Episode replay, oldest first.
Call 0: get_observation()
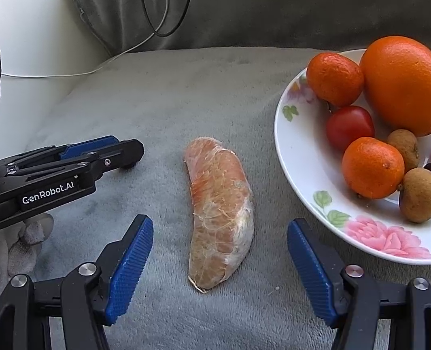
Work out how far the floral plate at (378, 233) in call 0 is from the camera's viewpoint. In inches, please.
Roughly 3.9 in.
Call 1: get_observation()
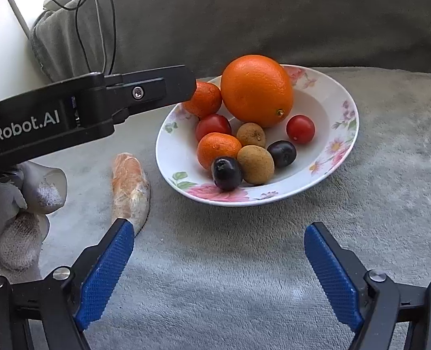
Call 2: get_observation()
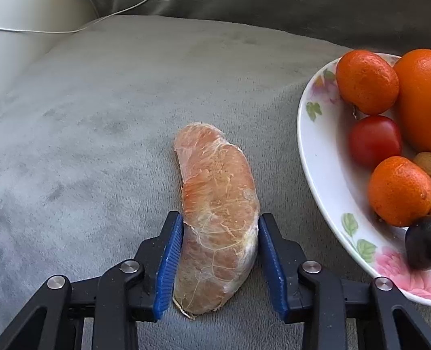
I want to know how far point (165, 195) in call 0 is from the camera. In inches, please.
Roughly 7.2 in.
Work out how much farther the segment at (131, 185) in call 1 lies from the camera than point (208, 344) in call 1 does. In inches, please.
Roughly 3.1 in.
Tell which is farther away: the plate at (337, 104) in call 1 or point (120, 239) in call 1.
The plate at (337, 104) in call 1.
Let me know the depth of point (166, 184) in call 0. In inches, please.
Roughly 7.4 in.
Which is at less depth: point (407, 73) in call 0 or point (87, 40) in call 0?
Point (407, 73) in call 0.
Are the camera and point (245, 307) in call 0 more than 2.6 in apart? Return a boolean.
True
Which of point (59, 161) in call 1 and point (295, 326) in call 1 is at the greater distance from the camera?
Point (59, 161) in call 1.
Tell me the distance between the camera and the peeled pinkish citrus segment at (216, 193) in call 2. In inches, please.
Roughly 4.6 in.
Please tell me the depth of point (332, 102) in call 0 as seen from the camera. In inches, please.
Roughly 5.7 in.
